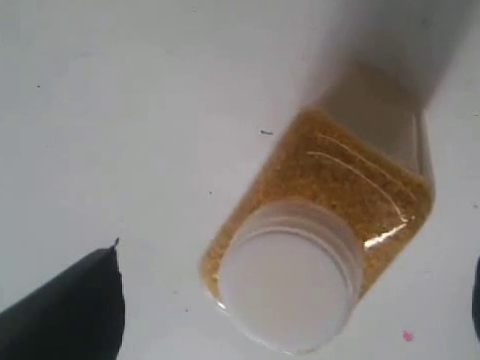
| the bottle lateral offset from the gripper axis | 1.3 cm to the right |
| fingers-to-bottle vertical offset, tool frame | 0.5 cm up |
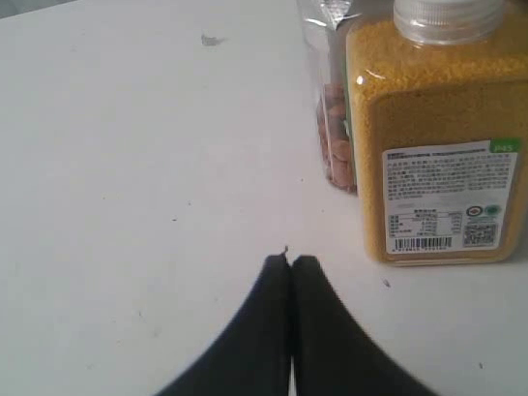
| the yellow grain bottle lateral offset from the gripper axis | 6.2 cm to the right |
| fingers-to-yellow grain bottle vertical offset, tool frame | 3.8 cm up |
